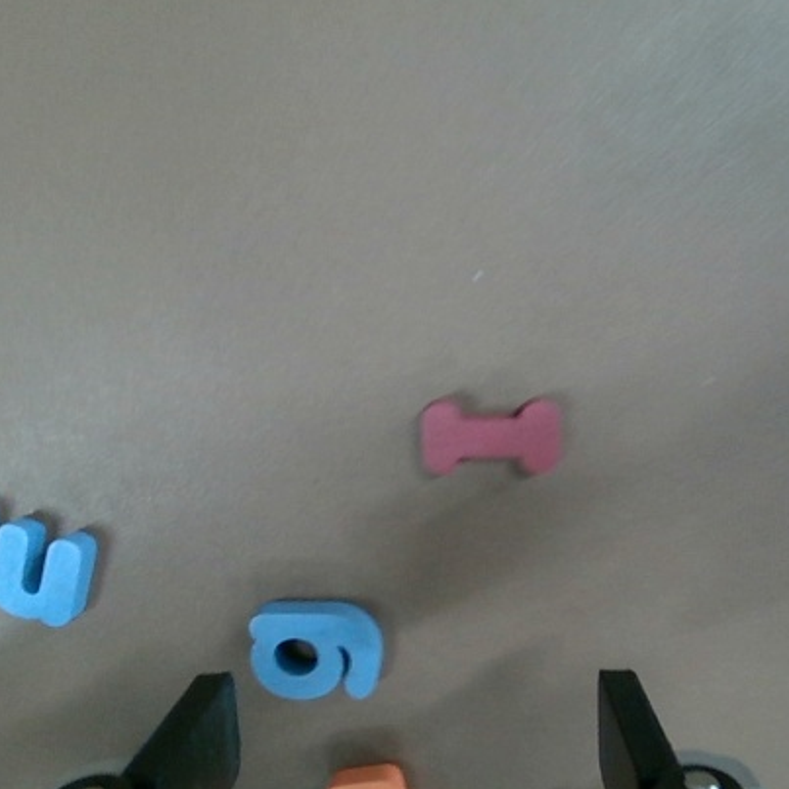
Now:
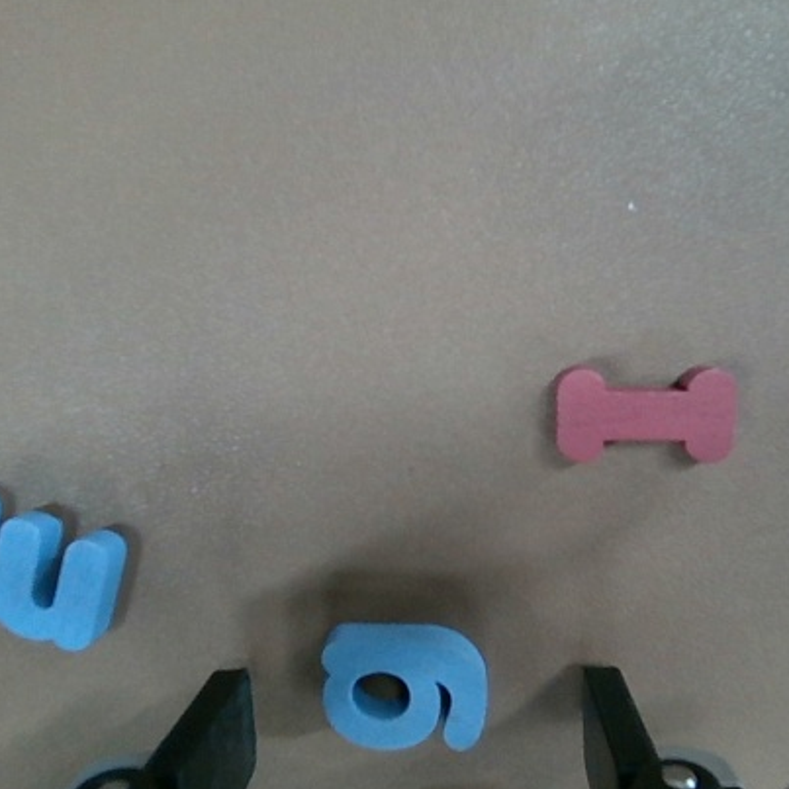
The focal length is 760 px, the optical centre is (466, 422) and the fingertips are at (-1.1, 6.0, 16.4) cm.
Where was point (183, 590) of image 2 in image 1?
[142, 577]
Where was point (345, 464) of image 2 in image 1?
[265, 477]
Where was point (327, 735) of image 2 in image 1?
[254, 688]
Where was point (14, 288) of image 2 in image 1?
[2, 344]
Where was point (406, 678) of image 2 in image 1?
[316, 643]
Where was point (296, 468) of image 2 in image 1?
[227, 481]
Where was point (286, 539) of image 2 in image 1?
[222, 535]
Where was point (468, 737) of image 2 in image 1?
[365, 688]
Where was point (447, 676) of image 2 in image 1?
[347, 641]
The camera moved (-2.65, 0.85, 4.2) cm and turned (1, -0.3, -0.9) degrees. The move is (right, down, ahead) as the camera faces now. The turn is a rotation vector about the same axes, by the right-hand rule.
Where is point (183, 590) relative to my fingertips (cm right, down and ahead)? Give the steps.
Same point in image 1: (142, 577)
Lens distortion: small
Corrected for the turn = (142, 577) rotated by (-1, 0.3, 0.9) degrees = (143, 585)
Parallax in x = 143 - 183 = -40 px
Pixels from centre = 143 - 466 = -323 px
Depth = (focal length * move right - pixels from centre * move ahead) / parallax = (760 * (-2.65) - (-323) * 4.2) / (-40) = (-2014 - (-1356.6)) / (-40) = -657.4 / (-40) = 16.4 cm
Right of the camera = (x - centre x) * depth / focal length = (183 - 466) * 16.4 / 760 = -6.1 cm
Down from the camera = (y - centre y) * depth / focal length = (590 - 422) * 16.4 / 760 = 3.6 cm
Offset = (right, down, depth) - fingertips = (-6.1, 3.6, 16.4) - (-1.1, 6.0, 16.4) = (-5.0, -2.4, 0.0) cm
Between the fingers? no
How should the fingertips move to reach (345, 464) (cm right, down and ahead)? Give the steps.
Same point in image 1: (265, 477)
Lens distortion: small
Corrected for the turn = (265, 477) rotated by (-1, 0.3, 0.9) degrees = (268, 487)
Parallax in x = 268 - 345 = -77 px
Pixels from centre = 268 - 466 = -198 px
Depth = (focal length * move right - pixels from centre * move ahead) / parallax = (760 * (-2.65) - (-198) * 4.2) / (-77) = (-2014 - (-831.6)) / (-77) = -1182.4 / (-77) = 15.4 cm
Right of the camera = (x - centre x) * depth / focal length = (345 - 466) * 15.4 / 760 = -2.5 cm
Down from the camera = (y - centre y) * depth / focal length = (464 - 422) * 15.4 / 760 = 0.9 cm
Offset = (right, down, depth) - fingertips = (-2.5, 0.9, 15.4) - (-1.1, 6.0, 16.4) = (-1.4, -5.1, -1.0) cm
Between the fingers? no
